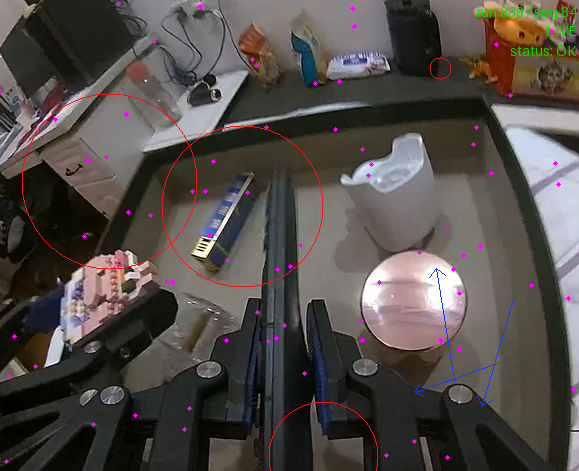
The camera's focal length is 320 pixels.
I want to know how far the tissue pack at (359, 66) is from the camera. Somewhere near 33.0in.
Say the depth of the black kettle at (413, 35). Approximately 26.3in.
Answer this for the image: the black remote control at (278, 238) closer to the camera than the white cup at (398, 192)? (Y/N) Y
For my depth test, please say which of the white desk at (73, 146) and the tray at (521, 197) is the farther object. The farther one is the white desk.
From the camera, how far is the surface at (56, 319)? Approximately 5.3in.
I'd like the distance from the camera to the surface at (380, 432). Somewhere near 2.2in.
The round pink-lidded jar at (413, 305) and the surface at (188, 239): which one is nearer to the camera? The round pink-lidded jar at (413, 305) is closest.
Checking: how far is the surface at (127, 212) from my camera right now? It's 9.3in away.
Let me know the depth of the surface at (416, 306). It's 4.6in away.
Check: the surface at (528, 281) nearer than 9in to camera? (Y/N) Y
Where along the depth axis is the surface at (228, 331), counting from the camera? It's 7.5in away.
